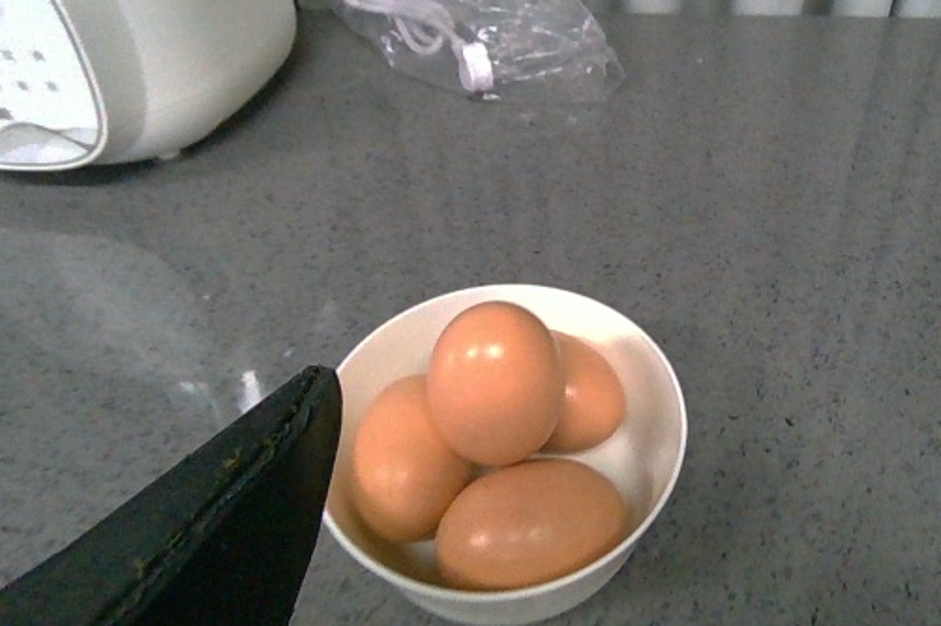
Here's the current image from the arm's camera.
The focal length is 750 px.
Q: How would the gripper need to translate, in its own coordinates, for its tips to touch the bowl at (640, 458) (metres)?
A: Right 0.016 m / down 0.128 m / forward 0.105 m
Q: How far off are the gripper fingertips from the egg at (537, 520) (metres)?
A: 0.129 m
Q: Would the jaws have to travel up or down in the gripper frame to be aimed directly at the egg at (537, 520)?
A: Down
